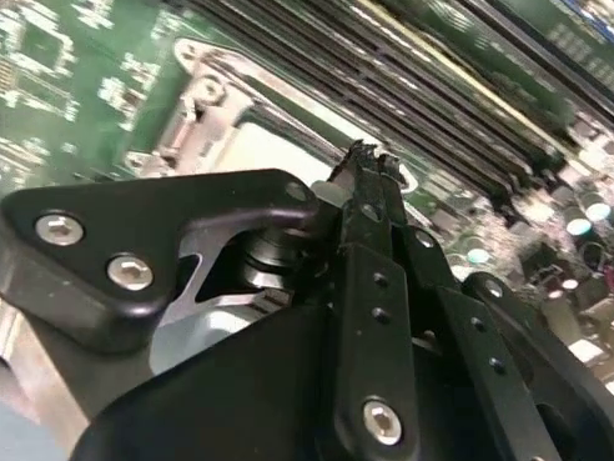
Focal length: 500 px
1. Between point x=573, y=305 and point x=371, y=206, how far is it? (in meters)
0.143 m.
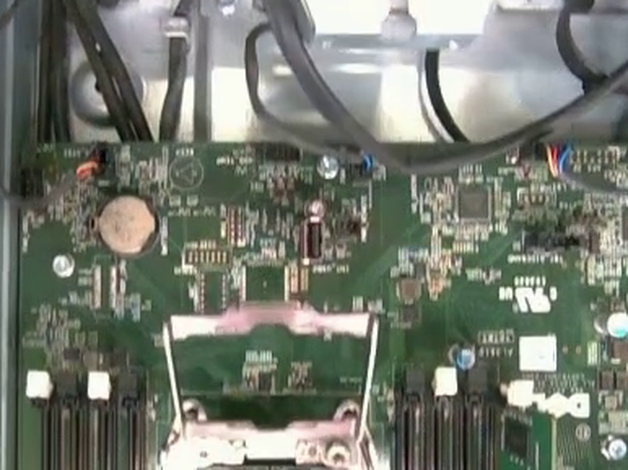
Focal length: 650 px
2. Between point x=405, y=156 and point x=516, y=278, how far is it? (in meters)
0.059 m.
